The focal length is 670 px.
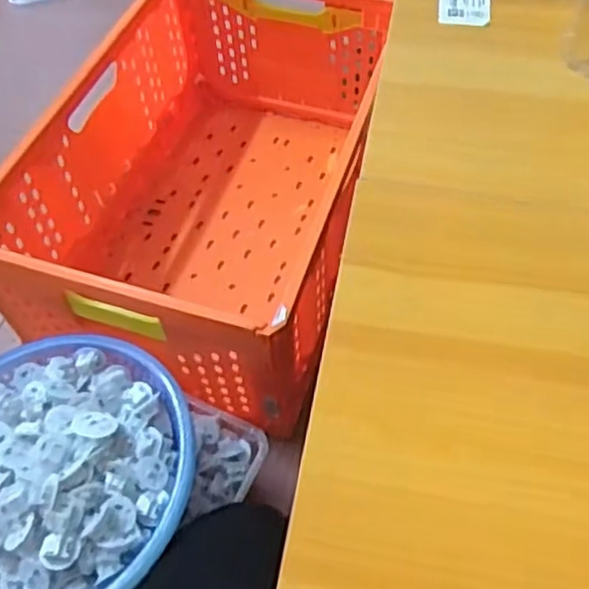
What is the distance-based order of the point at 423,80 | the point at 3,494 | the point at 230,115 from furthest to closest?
the point at 230,115, the point at 3,494, the point at 423,80

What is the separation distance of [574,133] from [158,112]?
0.762m

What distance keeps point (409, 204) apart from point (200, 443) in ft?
1.389

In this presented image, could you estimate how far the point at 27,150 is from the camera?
828 mm

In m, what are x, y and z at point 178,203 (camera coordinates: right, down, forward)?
(-0.194, -0.154, 1.133)

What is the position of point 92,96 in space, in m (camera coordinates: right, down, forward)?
(-0.279, -0.274, 0.920)

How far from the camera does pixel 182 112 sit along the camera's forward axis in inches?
45.88

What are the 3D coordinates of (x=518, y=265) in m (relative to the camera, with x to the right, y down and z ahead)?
(0.162, -0.021, 0.479)

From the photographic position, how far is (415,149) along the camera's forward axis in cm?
51.5

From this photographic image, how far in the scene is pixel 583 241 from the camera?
486mm

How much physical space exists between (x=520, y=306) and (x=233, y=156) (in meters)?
0.810

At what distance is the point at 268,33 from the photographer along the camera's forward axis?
1.109 m

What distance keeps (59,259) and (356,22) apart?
0.576m

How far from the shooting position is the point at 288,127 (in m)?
1.215

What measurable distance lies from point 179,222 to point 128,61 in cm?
27.0

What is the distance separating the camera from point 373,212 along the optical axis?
1.564 ft

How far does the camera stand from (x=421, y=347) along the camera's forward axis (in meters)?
0.449

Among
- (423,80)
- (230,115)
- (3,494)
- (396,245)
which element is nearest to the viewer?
(396,245)

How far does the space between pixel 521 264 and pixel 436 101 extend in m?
0.168

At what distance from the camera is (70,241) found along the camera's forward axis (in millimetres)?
985

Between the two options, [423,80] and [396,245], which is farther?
[423,80]
